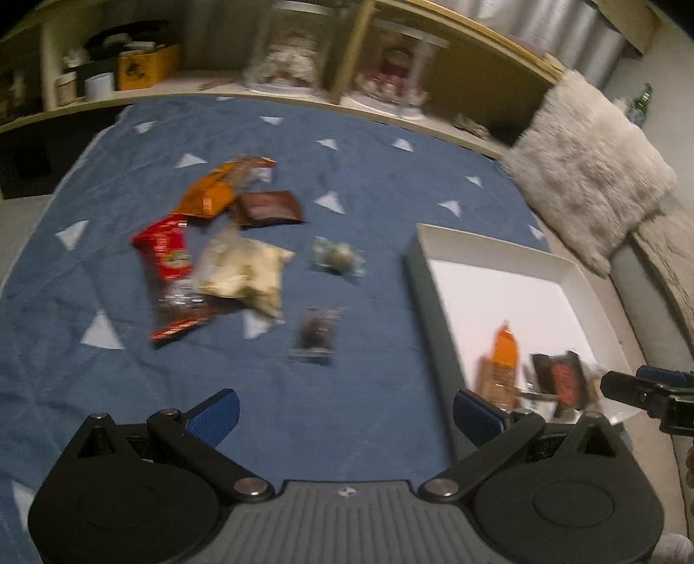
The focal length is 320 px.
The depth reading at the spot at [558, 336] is 15.5 inches.
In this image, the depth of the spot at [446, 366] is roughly 11.3 inches.
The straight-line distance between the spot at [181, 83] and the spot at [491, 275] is 29.5 inches.
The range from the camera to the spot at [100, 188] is 11.6 inches.
